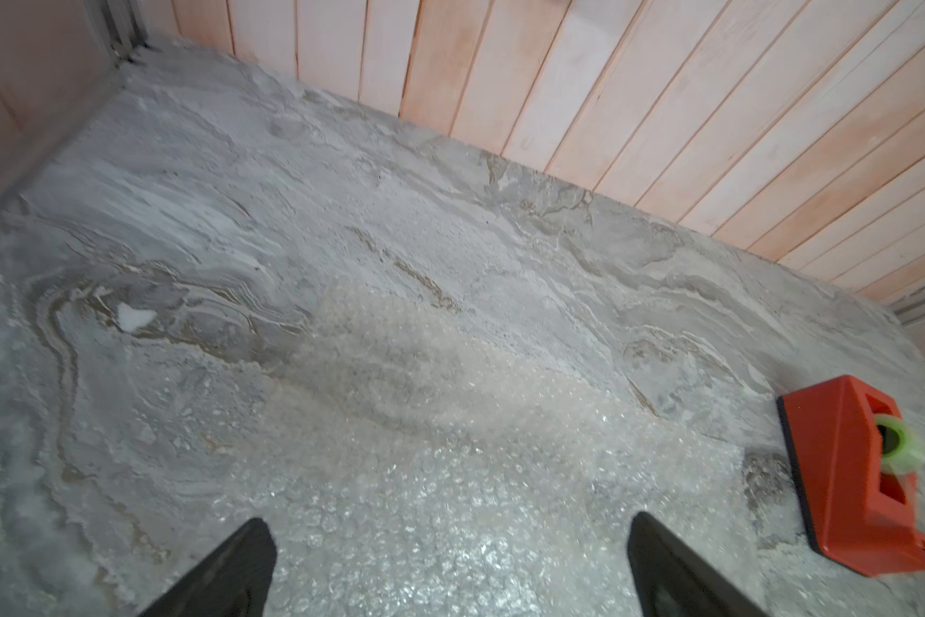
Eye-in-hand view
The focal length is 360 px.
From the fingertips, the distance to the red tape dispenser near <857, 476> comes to 16.2 in.
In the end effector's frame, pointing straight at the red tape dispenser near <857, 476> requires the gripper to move down.
